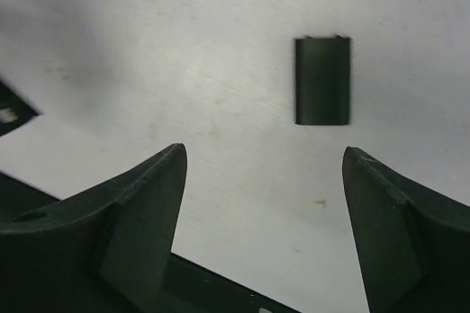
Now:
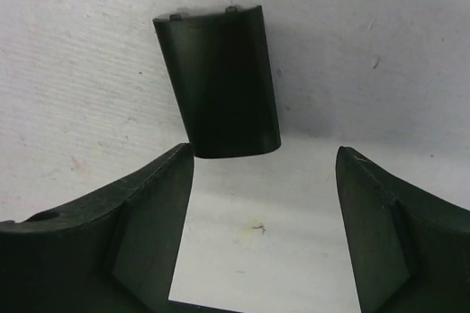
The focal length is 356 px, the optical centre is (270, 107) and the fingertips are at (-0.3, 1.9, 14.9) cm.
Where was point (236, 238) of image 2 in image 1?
[302, 212]
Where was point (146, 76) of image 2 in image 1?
[280, 71]
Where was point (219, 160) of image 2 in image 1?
[311, 128]
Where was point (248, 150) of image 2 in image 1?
[330, 122]
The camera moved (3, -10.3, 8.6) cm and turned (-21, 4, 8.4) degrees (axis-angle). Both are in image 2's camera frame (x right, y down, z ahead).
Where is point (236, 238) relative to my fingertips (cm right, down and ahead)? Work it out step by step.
In image 1: (302, 212)
Lens distortion: small
Without the rotation = (302, 212) rotated by (21, -4, -8.4) degrees = (281, 75)
Disparity in y = 75 - 238 = -163 px
Pixels from centre = 75 - 107 = -32 px
Depth = (focal length × move down - pixels from centre × move ahead) / disparity = (356 × (-10.3) - (-32) × 8.6) / (-163) = (-3666.8 - (-275.2)) / (-163) = -3391.6 / (-163) = 20.8 cm
Right of the camera = (x - centre x) × depth / focal length = (236 - 270) × 20.8 / 356 = -2.0 cm
Down from the camera = (y - centre y) × depth / focal length = (238 - 107) × 20.8 / 356 = 7.7 cm
Offset = (right, down, depth) - fingertips = (-2.0, 7.7, 20.8) - (-0.3, 1.9, 14.9) = (-1.7, 5.8, 5.9) cm
Between the fingers? no
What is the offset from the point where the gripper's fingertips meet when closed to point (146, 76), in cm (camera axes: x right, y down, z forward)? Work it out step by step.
In image 1: (280, 71)
Lens distortion: small
Without the rotation = (280, 71) rotated by (21, -4, -8.4) degrees = (238, -72)
Disparity in y = -72 - 76 = -148 px
Pixels from centre = -72 - 107 = -179 px
Depth = (focal length × move down - pixels from centre × move ahead) / disparity = (356 × (-10.3) - (-179) × 8.6) / (-148) = (-3666.8 - (-1539.4)) / (-148) = -2127.4 / (-148) = 14.4 cm
Right of the camera = (x - centre x) × depth / focal length = (146 - 270) × 14.4 / 356 = -5.0 cm
Down from the camera = (y - centre y) × depth / focal length = (76 - 107) × 14.4 / 356 = -1.3 cm
Offset = (right, down, depth) - fingertips = (-5.0, -1.3, 14.4) - (-0.3, 1.9, 14.9) = (-4.7, -3.2, -0.5) cm
Between the fingers? no
